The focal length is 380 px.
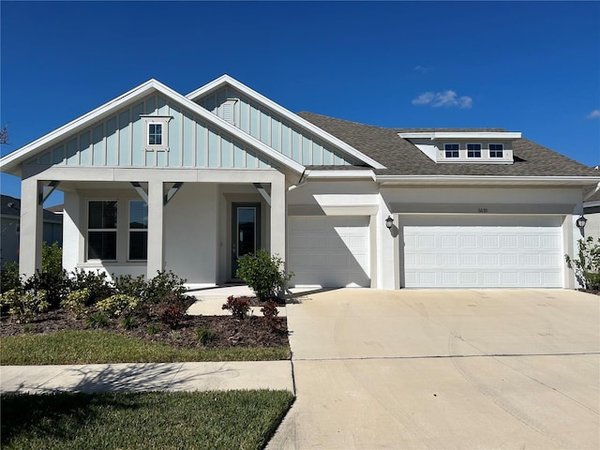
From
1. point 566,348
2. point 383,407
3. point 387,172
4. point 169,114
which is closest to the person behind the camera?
point 383,407

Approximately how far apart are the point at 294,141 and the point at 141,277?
6.70m

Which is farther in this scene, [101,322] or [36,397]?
[101,322]

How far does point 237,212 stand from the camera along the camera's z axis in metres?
12.4

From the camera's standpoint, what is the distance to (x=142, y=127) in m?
9.45

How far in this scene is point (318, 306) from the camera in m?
9.36

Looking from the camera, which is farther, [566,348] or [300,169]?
[300,169]

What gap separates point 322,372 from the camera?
5.09m

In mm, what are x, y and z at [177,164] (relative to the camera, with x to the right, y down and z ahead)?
(-3075, -1520, 9578)

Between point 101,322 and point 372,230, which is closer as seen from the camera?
point 101,322

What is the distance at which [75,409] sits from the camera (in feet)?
12.8

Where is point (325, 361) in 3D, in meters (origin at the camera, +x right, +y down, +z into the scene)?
(0.38, 1.99, 5.55)

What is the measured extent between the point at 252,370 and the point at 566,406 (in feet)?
12.1

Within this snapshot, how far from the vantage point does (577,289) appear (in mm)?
11852

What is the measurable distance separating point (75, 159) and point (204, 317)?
5.24 metres

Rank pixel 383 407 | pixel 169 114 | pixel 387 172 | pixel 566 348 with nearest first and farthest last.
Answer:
pixel 383 407
pixel 566 348
pixel 169 114
pixel 387 172

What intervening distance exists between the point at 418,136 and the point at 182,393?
1249 cm

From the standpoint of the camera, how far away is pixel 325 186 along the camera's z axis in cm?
1203

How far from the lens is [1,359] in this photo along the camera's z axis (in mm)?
5465

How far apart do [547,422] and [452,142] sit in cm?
1102

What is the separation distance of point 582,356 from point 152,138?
981 centimetres

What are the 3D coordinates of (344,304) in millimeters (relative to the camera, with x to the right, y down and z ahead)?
(1122, 1996, 9602)

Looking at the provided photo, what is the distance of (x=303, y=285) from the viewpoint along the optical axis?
12023mm
